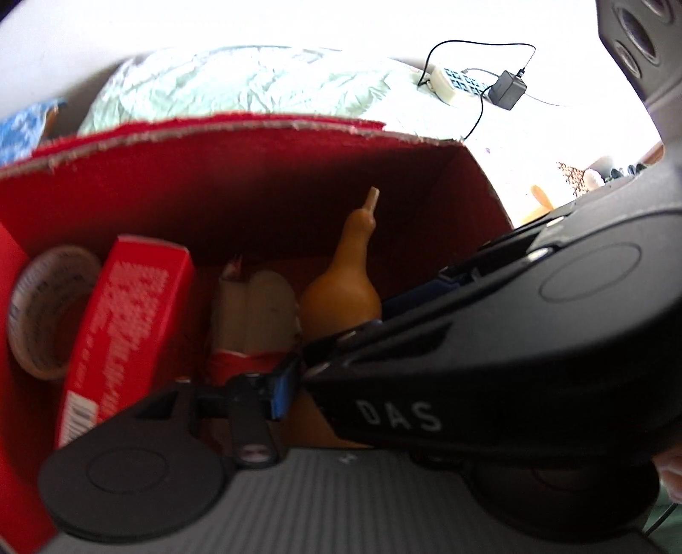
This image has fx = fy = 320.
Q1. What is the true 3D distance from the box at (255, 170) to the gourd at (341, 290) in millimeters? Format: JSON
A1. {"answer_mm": 72}

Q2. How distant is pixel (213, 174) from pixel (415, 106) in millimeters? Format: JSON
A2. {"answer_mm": 365}

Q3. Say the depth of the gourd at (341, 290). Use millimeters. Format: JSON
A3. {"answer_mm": 124}

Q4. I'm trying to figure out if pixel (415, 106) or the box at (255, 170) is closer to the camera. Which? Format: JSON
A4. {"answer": "box at (255, 170)"}

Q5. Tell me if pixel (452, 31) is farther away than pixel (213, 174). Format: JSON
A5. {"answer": true}

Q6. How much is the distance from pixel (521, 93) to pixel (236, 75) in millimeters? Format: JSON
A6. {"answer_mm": 433}

